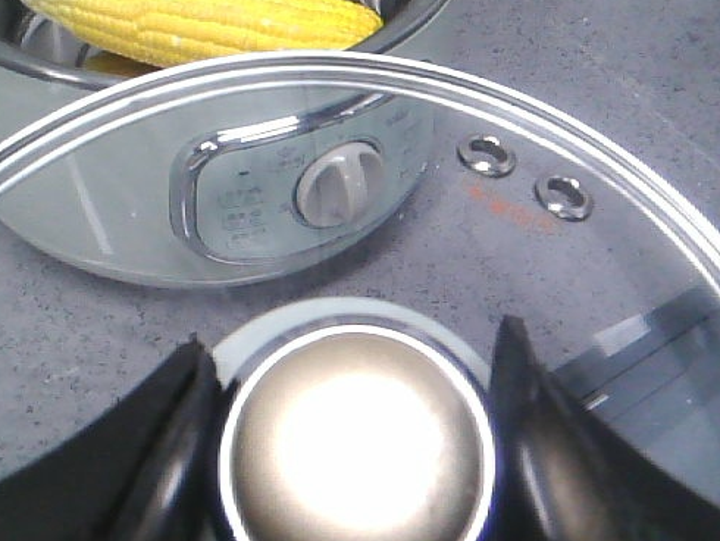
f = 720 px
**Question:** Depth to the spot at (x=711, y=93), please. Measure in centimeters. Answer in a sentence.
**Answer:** Relative to the camera, the spot at (x=711, y=93) sits at a depth of 47.1 cm.

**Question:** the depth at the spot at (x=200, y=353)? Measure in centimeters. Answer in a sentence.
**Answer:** From where the picture was taken, the spot at (x=200, y=353) is about 11.1 cm away.

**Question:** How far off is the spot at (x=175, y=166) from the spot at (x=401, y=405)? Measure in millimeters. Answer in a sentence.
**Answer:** The Euclidean distance from the spot at (x=401, y=405) to the spot at (x=175, y=166) measures 177 mm.

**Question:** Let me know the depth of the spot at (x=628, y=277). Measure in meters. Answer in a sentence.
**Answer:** The camera is separated from the spot at (x=628, y=277) by 0.379 m.

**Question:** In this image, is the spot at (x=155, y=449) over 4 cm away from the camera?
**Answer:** Yes.

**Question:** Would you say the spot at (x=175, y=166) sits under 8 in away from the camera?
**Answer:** No.

